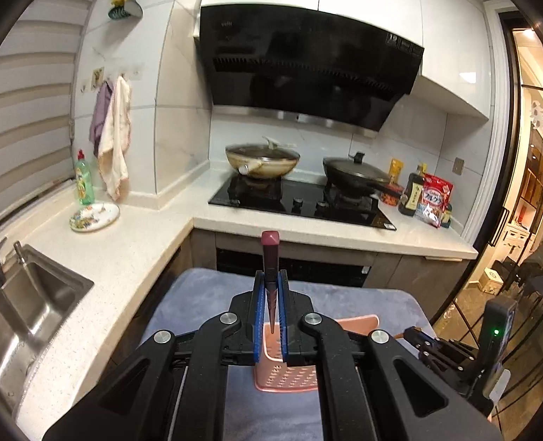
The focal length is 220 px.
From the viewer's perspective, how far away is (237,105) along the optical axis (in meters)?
0.983

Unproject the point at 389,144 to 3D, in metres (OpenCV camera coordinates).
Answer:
(0.692, -0.446, 1.082)

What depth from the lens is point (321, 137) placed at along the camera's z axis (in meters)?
1.101

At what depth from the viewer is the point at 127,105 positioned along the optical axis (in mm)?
513

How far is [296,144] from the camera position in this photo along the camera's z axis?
112.8 cm

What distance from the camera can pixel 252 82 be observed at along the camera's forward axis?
0.858 meters

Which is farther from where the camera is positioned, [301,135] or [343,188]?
[301,135]

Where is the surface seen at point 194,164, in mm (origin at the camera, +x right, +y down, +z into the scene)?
(-377, -272, 991)

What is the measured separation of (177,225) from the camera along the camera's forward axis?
0.623 metres

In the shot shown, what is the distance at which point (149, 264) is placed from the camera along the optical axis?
449 mm

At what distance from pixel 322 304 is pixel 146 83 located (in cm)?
82.1

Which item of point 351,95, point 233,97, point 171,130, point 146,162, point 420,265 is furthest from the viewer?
point 233,97

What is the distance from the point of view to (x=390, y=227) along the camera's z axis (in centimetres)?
79.0

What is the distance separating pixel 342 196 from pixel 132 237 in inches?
33.48

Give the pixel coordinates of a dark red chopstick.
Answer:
[270, 269]

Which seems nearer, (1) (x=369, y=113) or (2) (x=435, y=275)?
(2) (x=435, y=275)

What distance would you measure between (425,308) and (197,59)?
5.403 ft

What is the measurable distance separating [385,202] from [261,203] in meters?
0.713
